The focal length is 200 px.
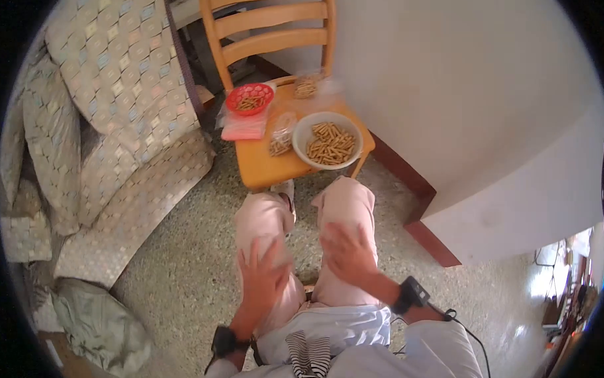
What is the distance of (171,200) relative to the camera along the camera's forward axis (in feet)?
2.892

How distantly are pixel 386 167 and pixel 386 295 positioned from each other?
0.819m

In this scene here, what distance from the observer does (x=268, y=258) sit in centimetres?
42.0

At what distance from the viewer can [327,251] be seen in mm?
453

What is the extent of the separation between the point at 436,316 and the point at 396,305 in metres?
0.094

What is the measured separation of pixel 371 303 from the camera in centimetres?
42.1

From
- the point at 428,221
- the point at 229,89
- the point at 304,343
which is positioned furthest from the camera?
the point at 428,221

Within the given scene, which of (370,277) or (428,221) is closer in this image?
(370,277)

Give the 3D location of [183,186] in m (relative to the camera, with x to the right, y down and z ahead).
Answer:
(-0.594, -0.011, 0.895)

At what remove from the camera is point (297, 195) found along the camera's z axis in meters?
1.054

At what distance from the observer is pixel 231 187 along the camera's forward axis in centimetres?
104.5

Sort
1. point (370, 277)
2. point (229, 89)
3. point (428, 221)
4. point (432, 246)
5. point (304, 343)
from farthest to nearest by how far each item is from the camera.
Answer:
point (432, 246), point (428, 221), point (229, 89), point (370, 277), point (304, 343)

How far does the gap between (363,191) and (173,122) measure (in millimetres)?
666

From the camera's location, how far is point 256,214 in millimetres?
434

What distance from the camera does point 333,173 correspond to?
41.89 inches

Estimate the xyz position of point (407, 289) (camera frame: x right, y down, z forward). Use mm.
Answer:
(205, 197, 323)

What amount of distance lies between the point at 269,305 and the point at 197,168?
76.1 centimetres

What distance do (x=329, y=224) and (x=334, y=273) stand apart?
112 millimetres

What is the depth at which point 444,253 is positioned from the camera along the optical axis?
866 millimetres

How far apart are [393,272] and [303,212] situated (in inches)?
21.45

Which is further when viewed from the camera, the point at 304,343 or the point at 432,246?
the point at 432,246

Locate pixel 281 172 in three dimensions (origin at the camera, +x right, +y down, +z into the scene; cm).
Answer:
(-5.7, -4.6, 57.4)

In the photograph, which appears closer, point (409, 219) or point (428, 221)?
point (428, 221)
